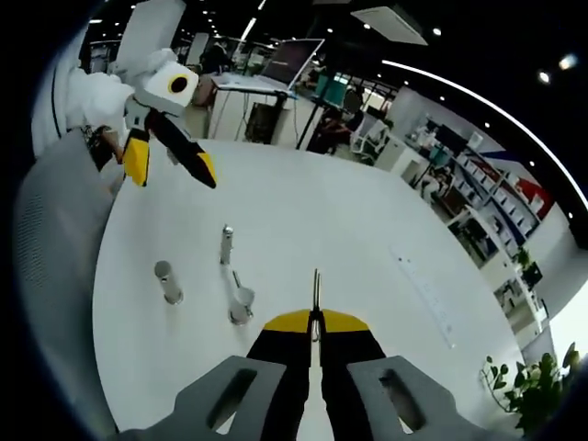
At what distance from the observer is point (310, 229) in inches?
14.70

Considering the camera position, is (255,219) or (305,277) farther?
(255,219)

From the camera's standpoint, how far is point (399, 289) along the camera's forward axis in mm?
344

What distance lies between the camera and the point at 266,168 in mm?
478

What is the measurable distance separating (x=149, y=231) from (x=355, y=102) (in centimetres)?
230.3

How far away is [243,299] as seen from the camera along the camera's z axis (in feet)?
0.54

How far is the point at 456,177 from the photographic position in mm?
3755

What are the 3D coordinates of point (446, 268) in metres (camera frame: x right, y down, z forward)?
(0.447, 0.141, 0.487)

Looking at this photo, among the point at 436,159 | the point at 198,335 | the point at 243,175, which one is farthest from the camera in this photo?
the point at 436,159

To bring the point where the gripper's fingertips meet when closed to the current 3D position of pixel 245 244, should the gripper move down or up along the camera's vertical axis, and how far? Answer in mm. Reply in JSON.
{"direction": "up", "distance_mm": 30}

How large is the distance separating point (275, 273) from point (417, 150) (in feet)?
14.33

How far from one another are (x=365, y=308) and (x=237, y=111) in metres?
2.11

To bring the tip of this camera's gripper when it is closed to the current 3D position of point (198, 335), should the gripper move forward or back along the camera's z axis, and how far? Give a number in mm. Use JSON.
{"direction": "forward", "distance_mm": 43}

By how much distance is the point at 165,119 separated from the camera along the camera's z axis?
0.562ft

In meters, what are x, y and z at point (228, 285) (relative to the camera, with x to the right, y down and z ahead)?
(-0.101, 0.080, 0.231)

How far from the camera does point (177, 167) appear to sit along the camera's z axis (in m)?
0.35

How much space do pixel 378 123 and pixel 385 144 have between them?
50.5 centimetres

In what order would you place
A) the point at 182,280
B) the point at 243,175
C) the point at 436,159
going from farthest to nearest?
1. the point at 436,159
2. the point at 243,175
3. the point at 182,280

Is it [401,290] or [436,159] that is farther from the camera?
[436,159]

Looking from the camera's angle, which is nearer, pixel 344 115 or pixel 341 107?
pixel 341 107

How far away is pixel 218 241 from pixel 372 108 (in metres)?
5.81

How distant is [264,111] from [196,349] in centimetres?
250.8

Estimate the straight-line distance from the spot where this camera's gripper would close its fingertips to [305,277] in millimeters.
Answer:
164

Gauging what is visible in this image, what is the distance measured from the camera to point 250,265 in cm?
26.6

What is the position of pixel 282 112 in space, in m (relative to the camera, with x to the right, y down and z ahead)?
(-0.260, -1.259, 1.928)

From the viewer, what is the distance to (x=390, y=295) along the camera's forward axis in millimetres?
325

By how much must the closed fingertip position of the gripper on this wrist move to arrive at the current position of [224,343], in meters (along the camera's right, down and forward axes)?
(-0.095, 0.072, 0.050)
